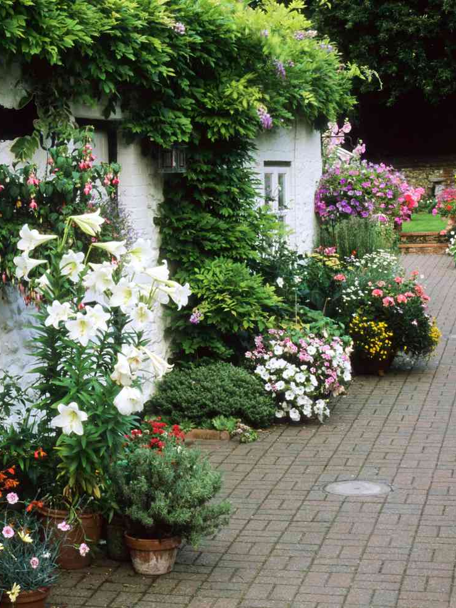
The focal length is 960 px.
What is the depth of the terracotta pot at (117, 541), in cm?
546.5
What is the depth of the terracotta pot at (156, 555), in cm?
527.0
